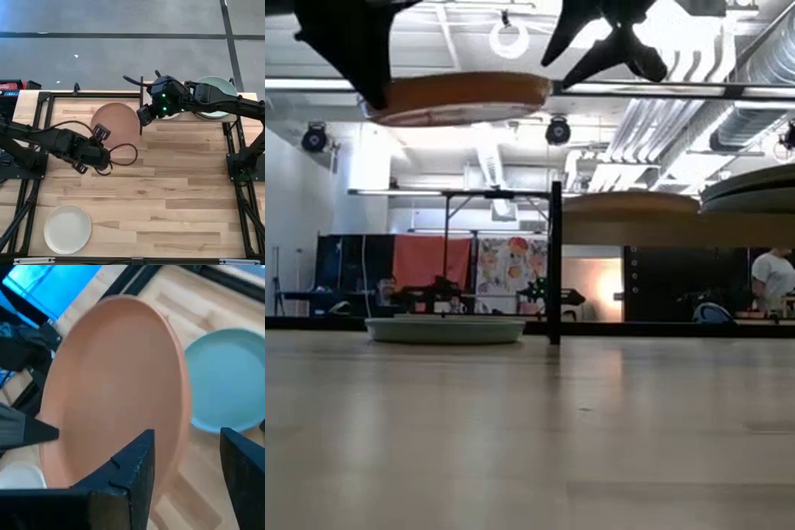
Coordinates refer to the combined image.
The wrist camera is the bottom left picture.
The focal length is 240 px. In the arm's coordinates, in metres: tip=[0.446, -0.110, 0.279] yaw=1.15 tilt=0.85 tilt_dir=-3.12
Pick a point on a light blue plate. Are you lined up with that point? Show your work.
Light blue plate: at (235, 375)
Going straight down, the gripper lands at: (257, 477)
Error right in the image ≈ -0.014 m
Error up in the image ≈ 0.166 m
Image right, in the arm's axes = (cos(yaw), sin(yaw)) = (cos(1.15), sin(1.15)) = (0.408, 0.913)
Image up, in the arm's axes = (-sin(yaw), cos(yaw)) = (-0.913, 0.408)
Move = error right × image right + error up × image up = -0.014 × (0.408, 0.913) + 0.166 × (-0.913, 0.408) = (-0.157, 0.055) m
Goal = tip + move = (0.446, -0.110) + (-0.157, 0.055) = (0.289, -0.055) m
Distance to move = √((-0.157)² + 0.055²) = 0.166 m
Lined up (within 0.02 m)? 0.166 ≥ 0.02, so no
